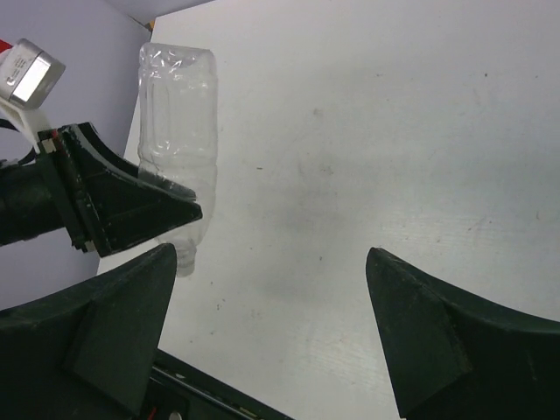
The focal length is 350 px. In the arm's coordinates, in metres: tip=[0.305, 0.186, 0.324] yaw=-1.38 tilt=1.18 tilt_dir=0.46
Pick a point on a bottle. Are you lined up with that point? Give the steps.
Bottle: at (178, 148)
Going straight down, the gripper lands at: (417, 276)
Offset right in the image: about -0.118 m
Offset up in the image: about 0.090 m
Image right, in the arm's axes = (cos(yaw), sin(yaw)) = (cos(-1.38), sin(-1.38)) = (0.190, -0.982)
Image up, in the arm's axes = (-sin(yaw), cos(yaw)) = (0.982, 0.190)
Move = offset right * image right + offset up * image up = -0.118 * (0.190, -0.982) + 0.090 * (0.982, 0.190) = (0.066, 0.133) m
New position = tip + move = (0.305, 0.186) + (0.066, 0.133) = (0.371, 0.319) m
Distance to move = sqrt(0.066^2 + 0.133^2) = 0.148 m
Lined up (within 0.02 m)? 0.148 >= 0.02, so no
